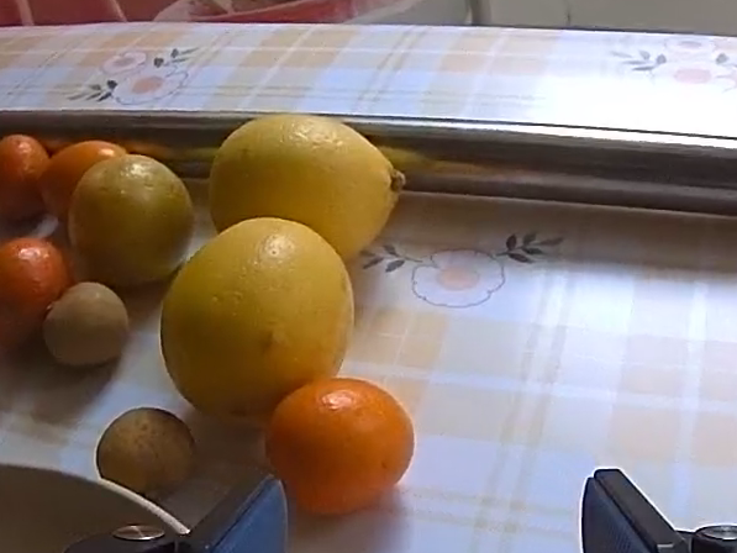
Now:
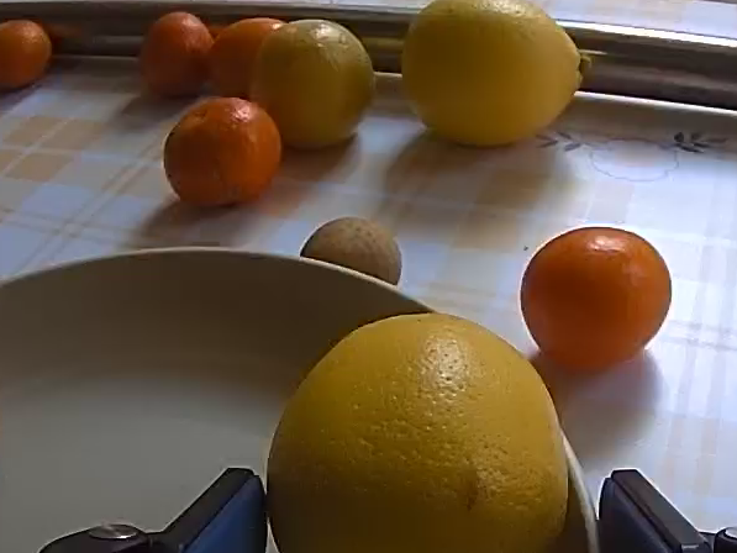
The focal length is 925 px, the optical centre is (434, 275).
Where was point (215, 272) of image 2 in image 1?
[5, 483]
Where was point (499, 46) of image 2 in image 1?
[295, 183]
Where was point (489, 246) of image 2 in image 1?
hidden
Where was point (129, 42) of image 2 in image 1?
out of view
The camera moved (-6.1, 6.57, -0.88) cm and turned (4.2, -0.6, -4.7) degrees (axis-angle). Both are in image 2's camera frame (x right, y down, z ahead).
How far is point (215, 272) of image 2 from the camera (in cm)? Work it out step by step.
In image 1: (5, 483)
Lens distortion: too large to triangulate
Depth ~ 23.4 cm
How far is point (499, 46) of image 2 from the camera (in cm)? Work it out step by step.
In image 1: (295, 183)
Lens distortion: small
Without the rotation = (295, 183) rotated by (-4.2, 0.6, 4.7) degrees = (311, 241)
Parallax in y = 241 - 46 = 195 px
Pixels from centre = 241 - 275 = -34 px
Depth = (focal length * move down - pixels from centre * move ahead) / parallax = (925 * 6.57 - (-34) * (-0.88)) / 195 = (6077.25 - 29.92) / 195 = 6047.33 / 195 = 31.0 cm
